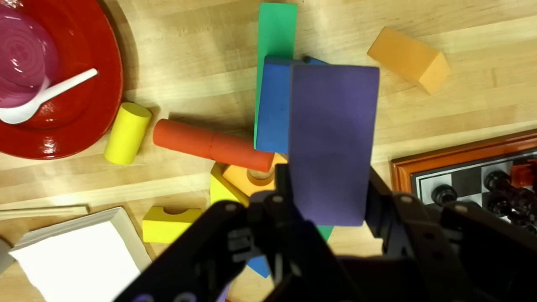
Q: Should the red plate at [69, 124] be slid right or left to be centred horizontally, assuming the camera doesn't move?
A: right
Q: Quick one: is the purple block at [334, 89] farther from the lens than the orange block at [401, 53], or closer?
A: closer
Q: In the picture, would the purple block at [334, 89] be moved right or left to get to the red plate at [69, 124]?
A: left
Q: Horizontal direction for moving the red plate at [69, 124] to the orange block at [401, 53]? (left/right)
A: right
Q: If the red plate at [69, 124] stays put, does the purple block at [334, 89] need a nudge closer to the camera or farther from the camera to meet it?
A: farther
Q: In the frame, which way do you look from the red plate at [69, 124] to find the orange block at [401, 53]: down or up?
A: up
Q: Does the purple block at [334, 89] have a width smaller than 19 mm?
A: no
